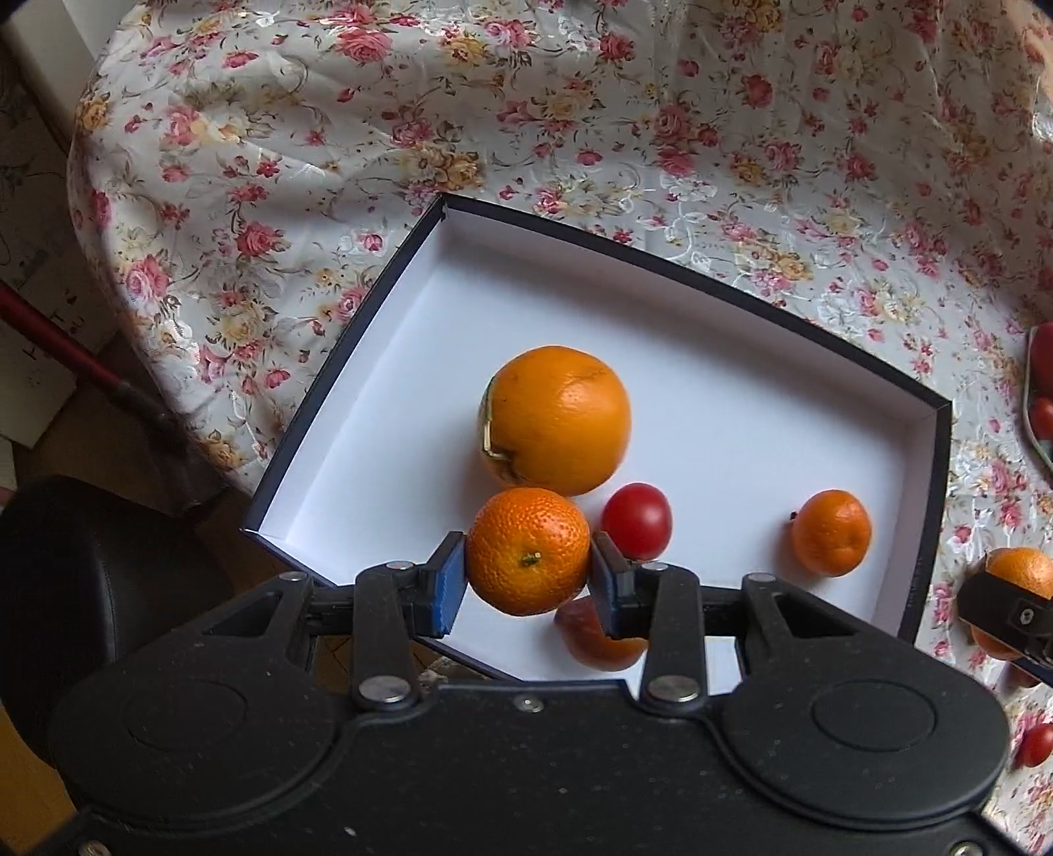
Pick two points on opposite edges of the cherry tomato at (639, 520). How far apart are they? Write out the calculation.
Physical size ~ 3.4 cm
Edge pixels: (613, 494), (665, 547)
Apparent size = sqrt((665 - 613)**2 + (547 - 494)**2) = 74 px
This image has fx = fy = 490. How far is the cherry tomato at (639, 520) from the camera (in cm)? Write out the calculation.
Depth = focal length * physical size / apparent size = 490 * 3.4 / 74 = 22.5 cm
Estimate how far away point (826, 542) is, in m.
0.197
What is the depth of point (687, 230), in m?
0.300
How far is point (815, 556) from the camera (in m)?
0.202
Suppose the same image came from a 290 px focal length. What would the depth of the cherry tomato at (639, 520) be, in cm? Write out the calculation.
Depth = focal length * physical size / apparent size = 290 * 3.4 / 74 = 13.3 cm
